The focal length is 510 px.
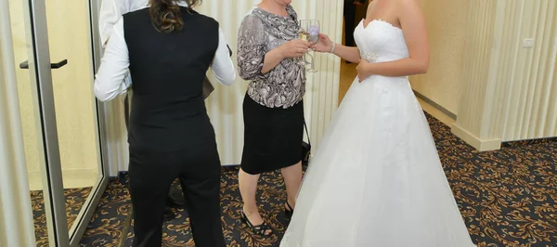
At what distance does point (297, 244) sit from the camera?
2652mm

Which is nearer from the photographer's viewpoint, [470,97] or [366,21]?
[366,21]

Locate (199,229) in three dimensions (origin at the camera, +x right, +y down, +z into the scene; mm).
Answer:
(-344, 461, 2230)

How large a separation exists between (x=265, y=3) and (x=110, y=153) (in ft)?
6.22

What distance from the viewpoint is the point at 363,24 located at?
272cm

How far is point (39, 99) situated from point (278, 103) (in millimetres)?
1186

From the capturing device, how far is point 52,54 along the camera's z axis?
2.63m

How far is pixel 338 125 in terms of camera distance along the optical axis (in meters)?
2.70

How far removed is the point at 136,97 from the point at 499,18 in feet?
11.0

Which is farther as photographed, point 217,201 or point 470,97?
point 470,97

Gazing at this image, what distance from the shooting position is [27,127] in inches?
87.7

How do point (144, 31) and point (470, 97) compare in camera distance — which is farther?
point (470, 97)

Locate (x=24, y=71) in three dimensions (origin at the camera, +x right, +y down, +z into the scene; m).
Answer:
(-1.09, -0.22, 2.21)

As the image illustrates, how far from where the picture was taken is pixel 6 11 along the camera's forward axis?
69.8 inches

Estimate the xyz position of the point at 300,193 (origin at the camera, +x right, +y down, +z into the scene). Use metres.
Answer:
(0.12, 0.38, 2.80)

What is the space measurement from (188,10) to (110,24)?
0.81m

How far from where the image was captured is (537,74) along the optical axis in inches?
178

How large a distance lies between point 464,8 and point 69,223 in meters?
4.16

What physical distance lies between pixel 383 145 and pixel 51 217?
5.51 feet

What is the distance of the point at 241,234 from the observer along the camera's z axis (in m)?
3.10

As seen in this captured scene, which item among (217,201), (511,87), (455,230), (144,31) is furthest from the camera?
(511,87)

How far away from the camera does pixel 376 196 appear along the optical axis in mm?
2514

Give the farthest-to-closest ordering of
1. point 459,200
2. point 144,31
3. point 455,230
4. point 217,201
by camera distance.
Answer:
point 459,200 → point 455,230 → point 217,201 → point 144,31
